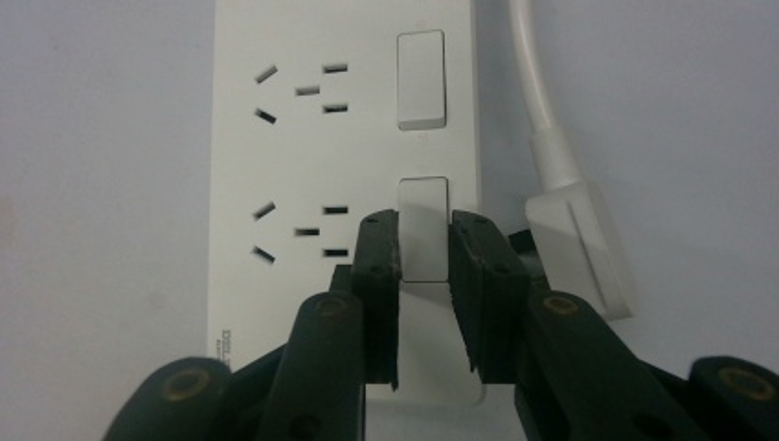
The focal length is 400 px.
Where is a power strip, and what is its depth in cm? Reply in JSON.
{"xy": [348, 133], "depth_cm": 12.0}
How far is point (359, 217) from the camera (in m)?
0.12
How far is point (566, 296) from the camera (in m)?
0.07
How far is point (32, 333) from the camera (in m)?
0.17
